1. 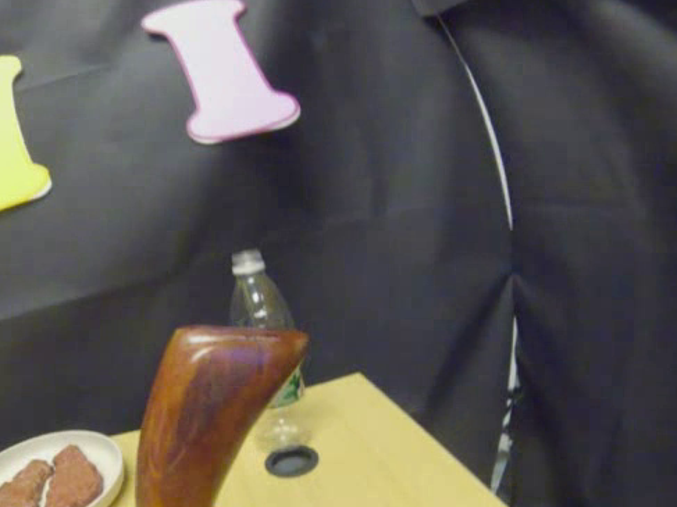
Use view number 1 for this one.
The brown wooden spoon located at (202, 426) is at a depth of 79 millimeters.
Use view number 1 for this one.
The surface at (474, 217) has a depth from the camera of 762 millimeters.
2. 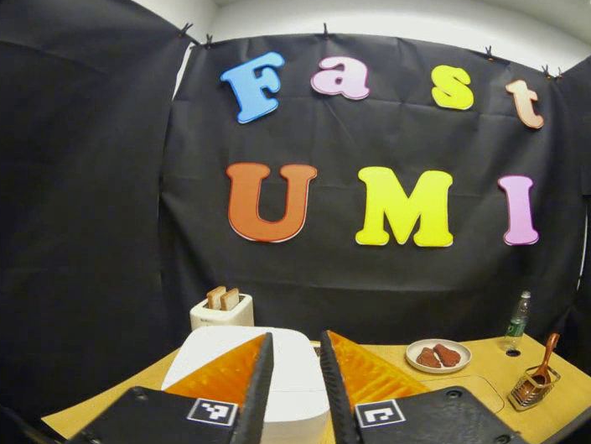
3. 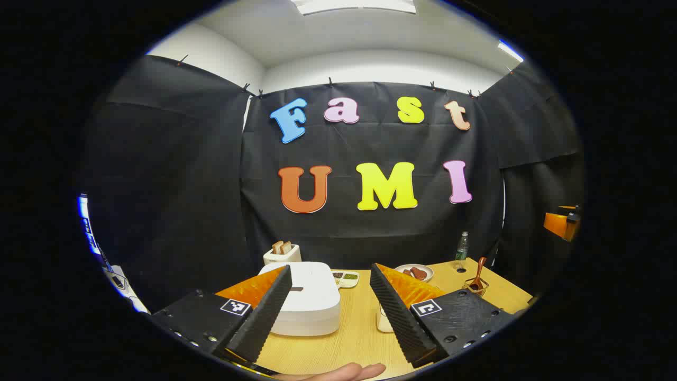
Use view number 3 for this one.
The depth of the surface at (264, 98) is 1028 millimeters.
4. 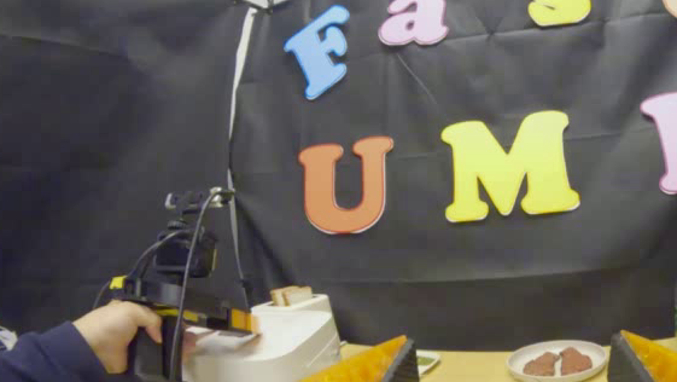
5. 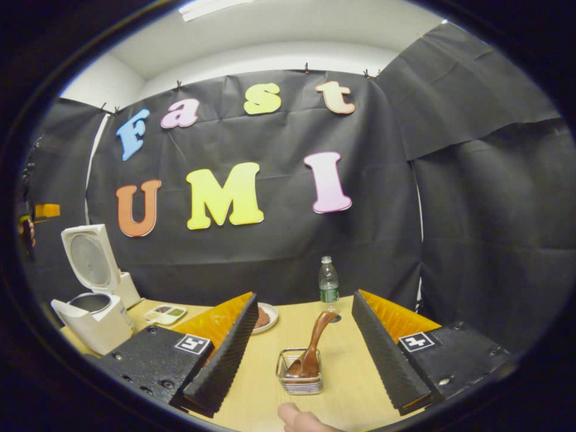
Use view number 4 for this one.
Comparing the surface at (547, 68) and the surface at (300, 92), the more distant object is the surface at (300, 92).
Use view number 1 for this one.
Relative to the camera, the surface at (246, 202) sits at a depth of 631 millimeters.
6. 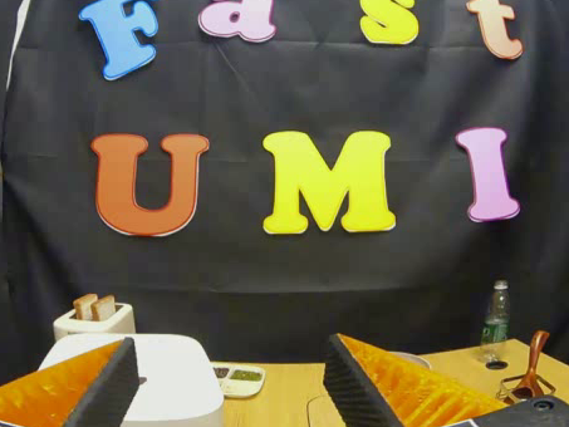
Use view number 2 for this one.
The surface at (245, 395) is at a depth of 76 millimeters.
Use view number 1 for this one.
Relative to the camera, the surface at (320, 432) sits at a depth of 460 millimeters.
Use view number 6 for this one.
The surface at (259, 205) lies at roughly 1040 millimeters from the camera.
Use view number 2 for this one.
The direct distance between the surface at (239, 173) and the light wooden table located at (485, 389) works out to 1100 millimeters.
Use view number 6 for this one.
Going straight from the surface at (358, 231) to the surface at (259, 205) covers 275 millimeters.
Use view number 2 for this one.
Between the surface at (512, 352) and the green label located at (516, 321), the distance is 122 millimeters.
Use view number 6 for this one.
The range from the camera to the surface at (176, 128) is 1034 millimeters.
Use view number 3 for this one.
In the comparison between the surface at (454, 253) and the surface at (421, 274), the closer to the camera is the surface at (421, 274).
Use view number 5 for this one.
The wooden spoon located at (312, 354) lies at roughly 250 millimeters from the camera.
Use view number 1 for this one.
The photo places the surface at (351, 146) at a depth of 686 millimeters.
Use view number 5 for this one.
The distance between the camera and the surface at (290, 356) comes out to 274 millimeters.
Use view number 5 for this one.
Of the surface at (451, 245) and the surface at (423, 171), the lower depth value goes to the surface at (451, 245).
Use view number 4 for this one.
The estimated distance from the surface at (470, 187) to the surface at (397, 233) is 253 millimeters.
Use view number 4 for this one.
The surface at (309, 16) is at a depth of 1333 millimeters.
